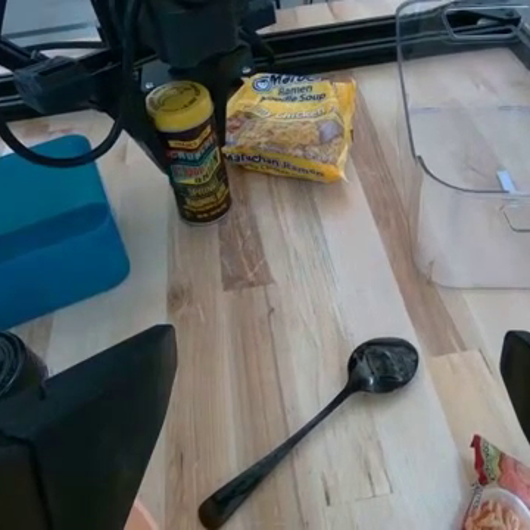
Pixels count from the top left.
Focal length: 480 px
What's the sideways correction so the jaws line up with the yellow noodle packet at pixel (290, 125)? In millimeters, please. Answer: left: 18
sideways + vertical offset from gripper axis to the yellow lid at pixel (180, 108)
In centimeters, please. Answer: left: 9.4, up: 4.3
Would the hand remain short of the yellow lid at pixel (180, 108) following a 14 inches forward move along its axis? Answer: nope
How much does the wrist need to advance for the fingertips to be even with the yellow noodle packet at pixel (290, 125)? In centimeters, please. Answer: 34.8
